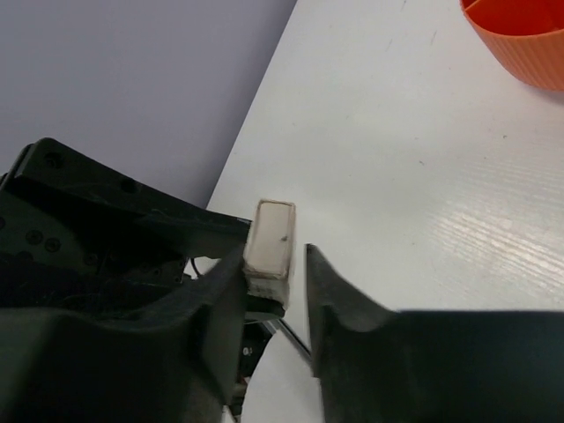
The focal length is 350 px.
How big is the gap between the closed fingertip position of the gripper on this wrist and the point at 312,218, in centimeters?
30.9

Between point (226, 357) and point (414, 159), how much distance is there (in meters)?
0.314

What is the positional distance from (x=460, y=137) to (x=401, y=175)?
2.68 inches

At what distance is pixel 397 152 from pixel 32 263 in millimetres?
340

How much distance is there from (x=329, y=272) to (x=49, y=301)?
11.3 cm

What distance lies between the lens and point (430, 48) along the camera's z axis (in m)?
0.386

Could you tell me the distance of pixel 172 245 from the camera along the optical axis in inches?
6.55

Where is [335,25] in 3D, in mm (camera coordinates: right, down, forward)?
(73, -294, 549)

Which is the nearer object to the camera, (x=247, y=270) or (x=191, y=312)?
(x=191, y=312)

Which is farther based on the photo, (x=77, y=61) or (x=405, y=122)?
(x=77, y=61)

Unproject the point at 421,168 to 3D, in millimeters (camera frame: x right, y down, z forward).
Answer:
(134, -41, 350)

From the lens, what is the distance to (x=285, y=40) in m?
0.665

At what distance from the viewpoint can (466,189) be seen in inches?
12.11

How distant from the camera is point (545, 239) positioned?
25.1 centimetres

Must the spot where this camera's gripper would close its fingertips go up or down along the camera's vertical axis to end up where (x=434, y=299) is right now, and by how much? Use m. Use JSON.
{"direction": "down", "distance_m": 0.060}

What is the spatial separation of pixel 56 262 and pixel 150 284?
0.126 ft

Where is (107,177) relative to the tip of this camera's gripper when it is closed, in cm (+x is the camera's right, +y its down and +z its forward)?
(-7.9, -3.4, 1.2)

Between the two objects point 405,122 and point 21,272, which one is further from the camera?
point 405,122

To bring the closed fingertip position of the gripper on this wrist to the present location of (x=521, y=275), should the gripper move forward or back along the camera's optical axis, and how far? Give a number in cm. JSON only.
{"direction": "forward", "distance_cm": 10.7}

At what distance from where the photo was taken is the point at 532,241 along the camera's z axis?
25.7 centimetres

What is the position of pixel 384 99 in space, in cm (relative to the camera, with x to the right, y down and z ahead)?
(11.5, -13.3, 41.7)

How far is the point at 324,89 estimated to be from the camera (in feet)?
1.704

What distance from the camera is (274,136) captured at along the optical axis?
59.3 centimetres

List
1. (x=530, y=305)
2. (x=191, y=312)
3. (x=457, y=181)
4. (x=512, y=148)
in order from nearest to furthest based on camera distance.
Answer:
(x=191, y=312) → (x=530, y=305) → (x=512, y=148) → (x=457, y=181)

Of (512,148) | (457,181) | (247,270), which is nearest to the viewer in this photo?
(247,270)

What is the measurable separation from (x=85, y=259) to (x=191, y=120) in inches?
22.79

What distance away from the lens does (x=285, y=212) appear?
13.5 cm
